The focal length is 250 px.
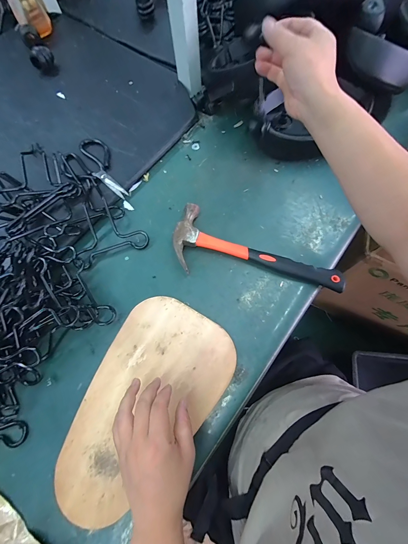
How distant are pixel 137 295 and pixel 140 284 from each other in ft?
0.076

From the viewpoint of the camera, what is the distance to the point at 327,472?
22.6 cm

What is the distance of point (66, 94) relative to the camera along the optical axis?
0.654 metres

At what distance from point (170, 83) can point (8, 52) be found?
1.588 feet

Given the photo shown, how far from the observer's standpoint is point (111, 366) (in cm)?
44.6

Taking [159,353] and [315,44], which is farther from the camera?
[159,353]

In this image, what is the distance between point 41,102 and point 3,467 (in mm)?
793

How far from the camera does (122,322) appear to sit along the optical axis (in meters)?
0.481

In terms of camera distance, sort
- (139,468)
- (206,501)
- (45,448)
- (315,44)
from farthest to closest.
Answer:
(206,501)
(45,448)
(315,44)
(139,468)

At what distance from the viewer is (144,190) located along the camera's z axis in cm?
57.6

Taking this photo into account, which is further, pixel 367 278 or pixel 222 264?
pixel 367 278

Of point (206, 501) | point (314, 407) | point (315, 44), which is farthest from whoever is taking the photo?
point (206, 501)

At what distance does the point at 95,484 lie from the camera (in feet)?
1.267

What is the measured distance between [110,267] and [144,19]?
2.445 ft

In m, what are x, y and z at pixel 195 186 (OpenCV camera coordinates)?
(-0.020, -0.191, 0.568)

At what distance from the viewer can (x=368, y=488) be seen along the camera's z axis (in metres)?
0.188

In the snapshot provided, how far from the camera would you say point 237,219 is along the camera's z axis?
1.764ft

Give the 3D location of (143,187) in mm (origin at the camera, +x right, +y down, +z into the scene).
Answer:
(-138, -191, 578)

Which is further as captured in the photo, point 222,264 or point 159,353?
point 222,264

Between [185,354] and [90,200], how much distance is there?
38.3cm

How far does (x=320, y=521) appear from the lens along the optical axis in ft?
0.674

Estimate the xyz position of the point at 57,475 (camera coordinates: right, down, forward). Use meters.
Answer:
(-0.227, 0.315, 0.393)

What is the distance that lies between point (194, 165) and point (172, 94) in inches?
8.16
